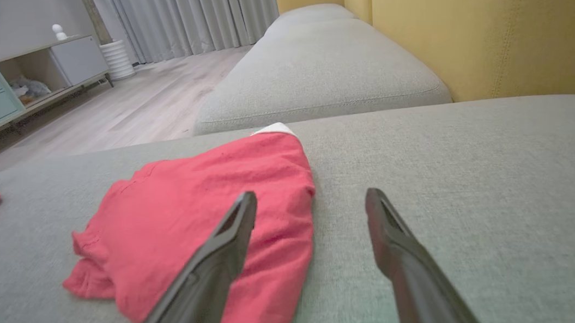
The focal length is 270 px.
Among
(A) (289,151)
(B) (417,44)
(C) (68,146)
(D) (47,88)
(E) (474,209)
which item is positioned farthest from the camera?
(D) (47,88)

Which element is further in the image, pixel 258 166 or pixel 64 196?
pixel 64 196

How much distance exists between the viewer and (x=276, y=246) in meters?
0.161

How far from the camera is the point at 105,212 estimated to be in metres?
0.218

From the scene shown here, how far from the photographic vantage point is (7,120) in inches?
70.58

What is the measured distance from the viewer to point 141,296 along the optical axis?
14.9cm

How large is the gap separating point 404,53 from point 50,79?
108.68 inches

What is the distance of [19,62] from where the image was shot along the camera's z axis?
7.301ft

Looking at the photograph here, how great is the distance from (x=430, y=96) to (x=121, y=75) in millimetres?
3289

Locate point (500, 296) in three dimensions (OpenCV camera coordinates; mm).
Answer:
(118, 75, 134)

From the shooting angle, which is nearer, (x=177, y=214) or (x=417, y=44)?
(x=177, y=214)

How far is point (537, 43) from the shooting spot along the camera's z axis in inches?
15.72

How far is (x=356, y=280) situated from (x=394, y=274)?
0.305 ft

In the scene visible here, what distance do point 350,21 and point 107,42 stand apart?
2.825 metres

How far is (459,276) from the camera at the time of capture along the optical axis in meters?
0.147

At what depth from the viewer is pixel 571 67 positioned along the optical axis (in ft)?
1.320

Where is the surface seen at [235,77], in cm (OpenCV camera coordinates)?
(-13.8, -22.7, 75.2)
